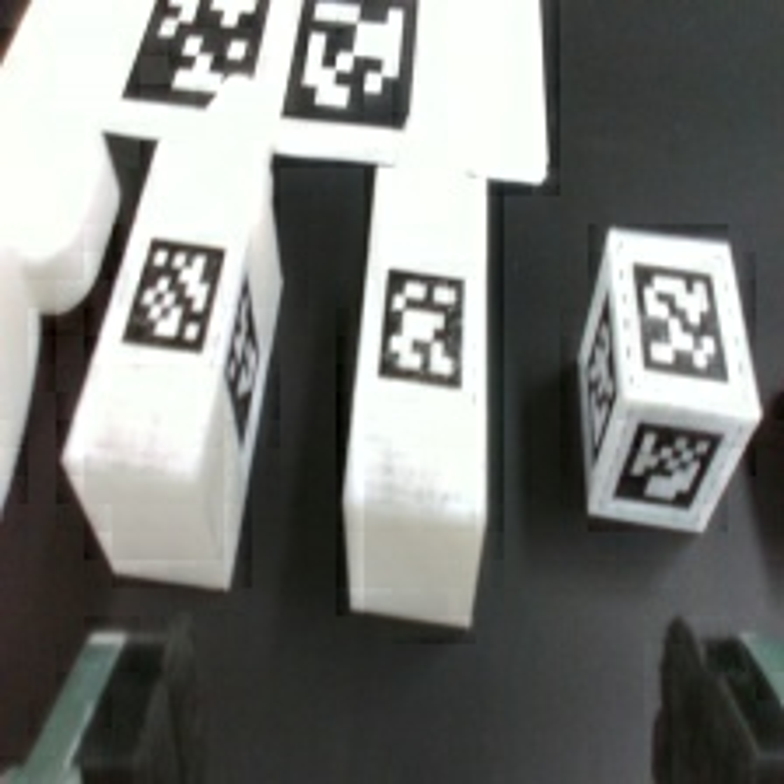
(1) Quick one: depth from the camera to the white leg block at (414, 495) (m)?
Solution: 0.117 m
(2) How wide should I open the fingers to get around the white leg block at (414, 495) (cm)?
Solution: 3.0 cm
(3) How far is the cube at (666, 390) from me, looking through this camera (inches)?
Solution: 5.0 in
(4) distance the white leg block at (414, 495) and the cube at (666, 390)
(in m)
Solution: 0.061 m
